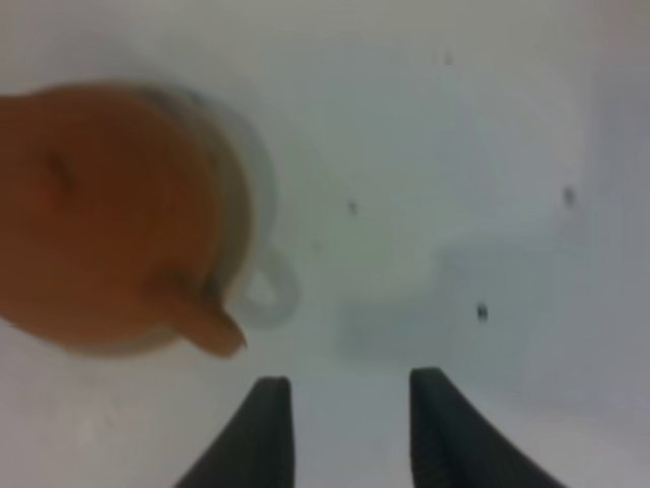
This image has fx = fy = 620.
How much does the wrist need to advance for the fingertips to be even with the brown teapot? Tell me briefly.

Roughly 9.0cm.

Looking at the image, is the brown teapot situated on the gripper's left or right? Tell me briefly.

Hmm, left.

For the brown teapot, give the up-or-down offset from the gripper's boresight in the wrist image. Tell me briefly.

1.1cm up relative to the gripper axis.

